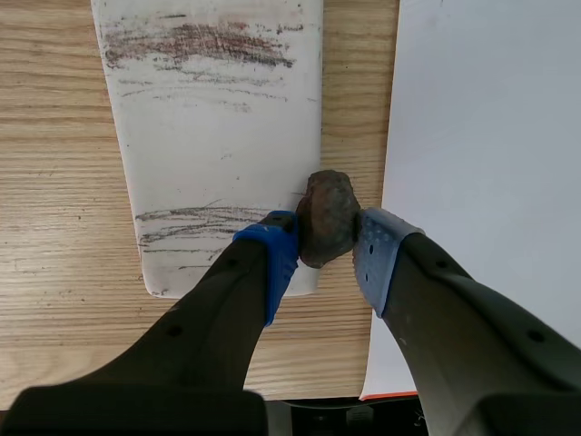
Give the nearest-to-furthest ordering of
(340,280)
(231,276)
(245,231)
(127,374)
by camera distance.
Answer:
1. (127,374)
2. (231,276)
3. (245,231)
4. (340,280)

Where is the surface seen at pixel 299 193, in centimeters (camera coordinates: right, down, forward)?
(0.2, -1.0, 11.9)

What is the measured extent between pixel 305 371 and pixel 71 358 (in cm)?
10.0

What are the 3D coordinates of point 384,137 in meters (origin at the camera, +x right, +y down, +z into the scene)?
(0.029, -0.027, 0.113)

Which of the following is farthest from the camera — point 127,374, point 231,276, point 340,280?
point 340,280

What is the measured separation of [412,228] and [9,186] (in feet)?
0.44

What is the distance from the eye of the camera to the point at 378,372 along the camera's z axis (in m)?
0.15

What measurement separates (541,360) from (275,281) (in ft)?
0.24

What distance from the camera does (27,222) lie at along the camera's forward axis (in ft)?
0.41

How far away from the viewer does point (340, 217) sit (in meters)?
0.12

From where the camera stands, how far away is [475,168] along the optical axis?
115 millimetres

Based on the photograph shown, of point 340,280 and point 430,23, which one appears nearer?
point 430,23

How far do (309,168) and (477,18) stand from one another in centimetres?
6.2

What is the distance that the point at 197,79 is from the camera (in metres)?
0.09

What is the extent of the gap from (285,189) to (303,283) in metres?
0.04

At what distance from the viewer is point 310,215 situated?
0.12 meters

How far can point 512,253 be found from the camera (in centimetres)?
12.8

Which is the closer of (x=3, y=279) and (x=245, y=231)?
(x=245, y=231)

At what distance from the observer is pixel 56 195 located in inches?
4.74

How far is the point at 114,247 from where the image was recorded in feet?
0.42

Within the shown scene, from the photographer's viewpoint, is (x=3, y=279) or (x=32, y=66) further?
(x=3, y=279)

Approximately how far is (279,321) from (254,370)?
1.13 inches

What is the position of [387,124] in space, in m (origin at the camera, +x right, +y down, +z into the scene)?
(0.029, -0.031, 0.111)
